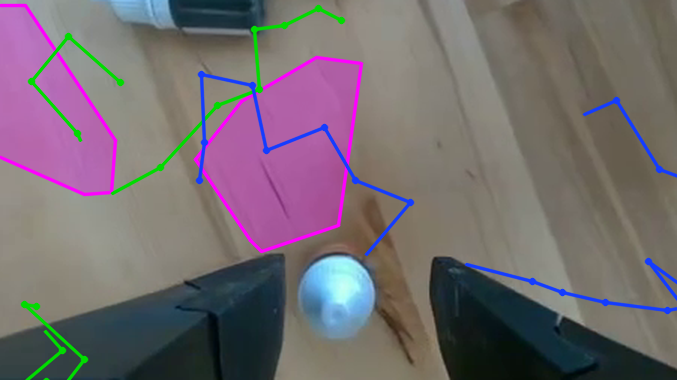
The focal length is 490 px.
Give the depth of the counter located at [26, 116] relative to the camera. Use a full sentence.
Looking through the camera, the counter located at [26, 116] is about 14.0 centimeters away.
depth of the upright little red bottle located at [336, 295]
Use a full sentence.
The upright little red bottle located at [336, 295] has a depth from the camera of 11.7 centimeters.
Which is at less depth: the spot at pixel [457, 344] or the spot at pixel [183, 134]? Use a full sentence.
In the depth comparison of the spot at pixel [457, 344] and the spot at pixel [183, 134], the closer one is the spot at pixel [457, 344].
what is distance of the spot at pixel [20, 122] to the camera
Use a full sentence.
The spot at pixel [20, 122] has a depth from the camera of 14.0 centimeters.
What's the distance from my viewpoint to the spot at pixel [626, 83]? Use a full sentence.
Measured from the camera, the spot at pixel [626, 83] is 13.8 centimeters away.
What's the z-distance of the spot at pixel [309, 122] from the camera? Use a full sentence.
From the lens, the spot at pixel [309, 122] is about 13.9 centimeters away.
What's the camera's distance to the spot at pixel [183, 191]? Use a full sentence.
From the lens, the spot at pixel [183, 191] is about 14.0 centimeters away.
